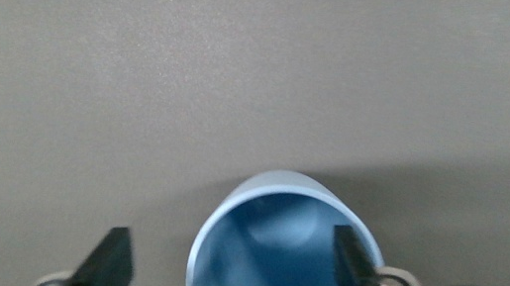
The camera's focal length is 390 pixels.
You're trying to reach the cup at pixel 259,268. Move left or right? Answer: right
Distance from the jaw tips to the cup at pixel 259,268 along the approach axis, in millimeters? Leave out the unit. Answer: 33
